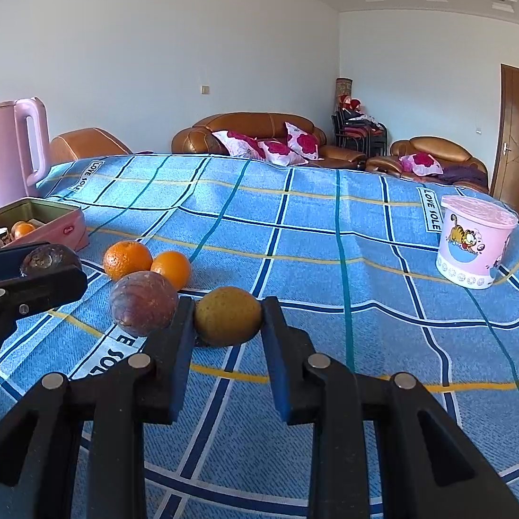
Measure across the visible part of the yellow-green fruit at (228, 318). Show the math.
Actual size ≈ 2.3 cm
Opposite edges: (228, 286), (228, 345)
Size in pixels = 345 − 286 = 59 px
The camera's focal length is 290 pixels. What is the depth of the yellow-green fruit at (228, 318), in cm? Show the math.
Distance = focal length × actual size ÷ size in pixels = 290 × 2.3 ÷ 59 = 11.3 cm
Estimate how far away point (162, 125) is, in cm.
257.2
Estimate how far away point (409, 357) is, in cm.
15.7
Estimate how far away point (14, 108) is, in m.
0.403
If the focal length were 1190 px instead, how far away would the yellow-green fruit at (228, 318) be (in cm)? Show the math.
Distance = focal length × actual size ÷ size in pixels = 1190 × 2.3 ÷ 59 = 46.4 cm
